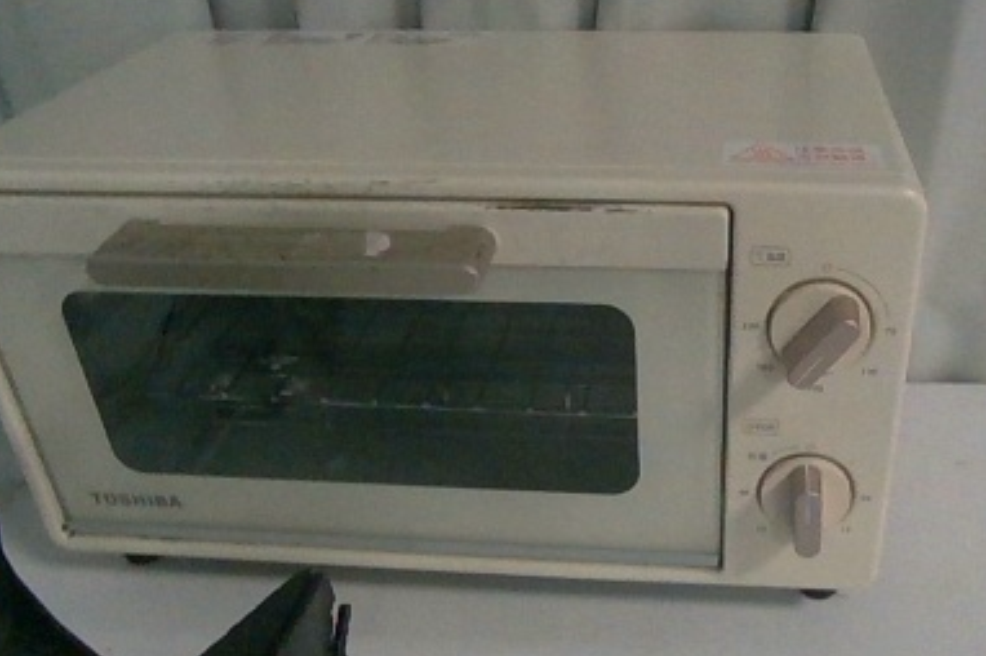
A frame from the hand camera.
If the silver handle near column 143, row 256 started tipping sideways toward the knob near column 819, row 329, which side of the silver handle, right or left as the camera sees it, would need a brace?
right
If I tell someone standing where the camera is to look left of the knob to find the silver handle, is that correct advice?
yes
